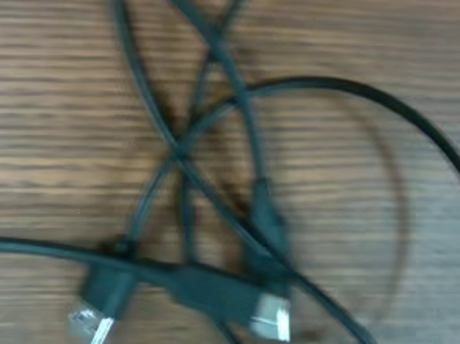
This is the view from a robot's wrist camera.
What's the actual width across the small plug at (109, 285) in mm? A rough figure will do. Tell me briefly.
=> 13 millimetres wide.
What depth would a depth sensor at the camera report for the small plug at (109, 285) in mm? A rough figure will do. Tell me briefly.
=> Estimated at 147 millimetres.
